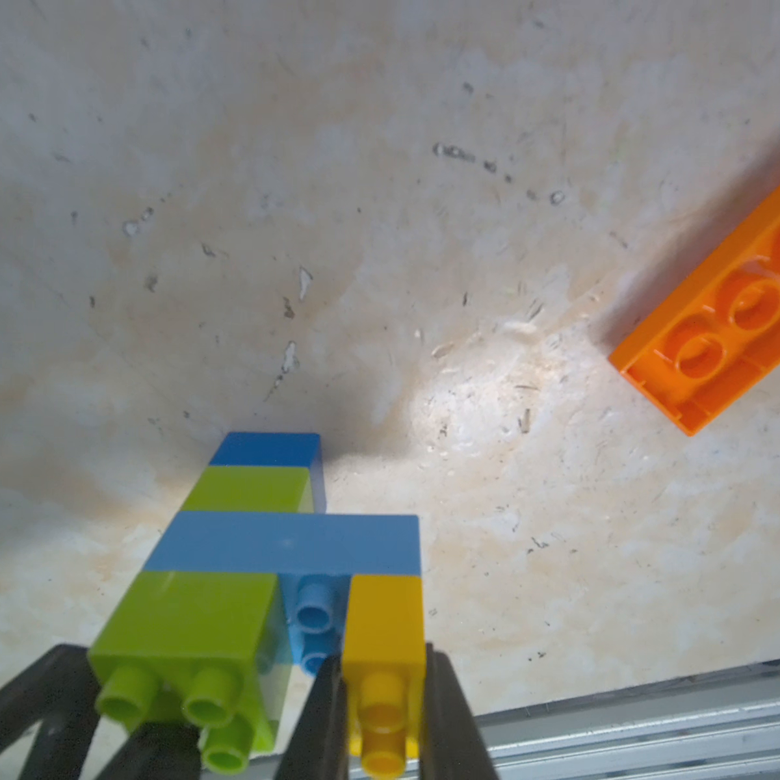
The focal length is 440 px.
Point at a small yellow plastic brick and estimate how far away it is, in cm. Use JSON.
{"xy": [386, 654], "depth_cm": 7.6}
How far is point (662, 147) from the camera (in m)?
0.108
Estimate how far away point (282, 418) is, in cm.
14.8
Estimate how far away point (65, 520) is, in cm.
17.1
